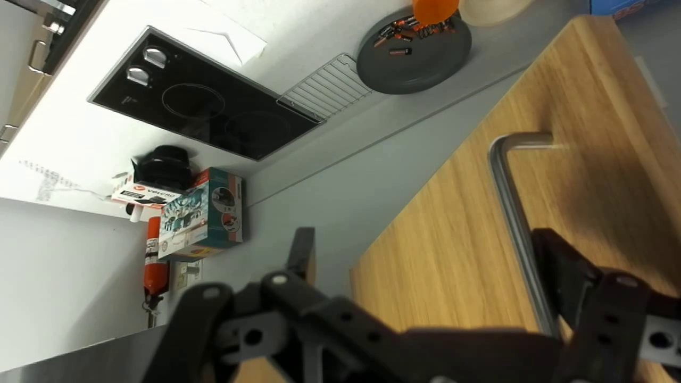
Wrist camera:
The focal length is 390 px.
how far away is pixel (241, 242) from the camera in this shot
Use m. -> Estimated at 1.3 m.
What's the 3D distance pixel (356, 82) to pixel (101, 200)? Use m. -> My estimate is 1.0 m.
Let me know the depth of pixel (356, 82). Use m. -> About 1.0 m from the camera.
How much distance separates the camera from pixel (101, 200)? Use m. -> The camera is 1.4 m from pixel (101, 200).
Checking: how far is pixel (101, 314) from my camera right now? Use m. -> Close to 1.4 m.
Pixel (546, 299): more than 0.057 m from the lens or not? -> Yes.
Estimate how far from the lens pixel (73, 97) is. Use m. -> Pixel (73, 97) sits about 0.9 m away.
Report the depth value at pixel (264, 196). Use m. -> It's roughly 1.3 m from the lens.
